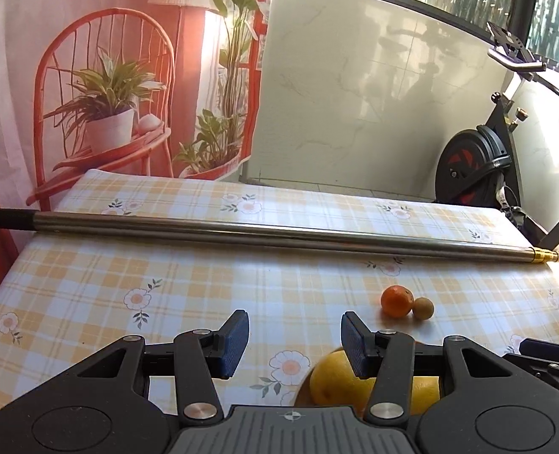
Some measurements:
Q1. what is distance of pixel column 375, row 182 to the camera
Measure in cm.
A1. Pixel column 375, row 182 sits about 161.2 centimetres away.

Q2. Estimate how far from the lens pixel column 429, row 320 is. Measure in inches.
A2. Somewhere near 13.3 inches.

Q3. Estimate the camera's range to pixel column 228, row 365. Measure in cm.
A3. It's 9.8 centimetres away.

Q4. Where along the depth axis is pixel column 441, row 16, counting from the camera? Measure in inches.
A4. It's roughly 44.2 inches from the lens.

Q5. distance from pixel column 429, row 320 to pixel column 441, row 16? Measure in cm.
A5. I get 149.5 centimetres.

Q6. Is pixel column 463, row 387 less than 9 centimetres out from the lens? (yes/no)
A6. Yes.

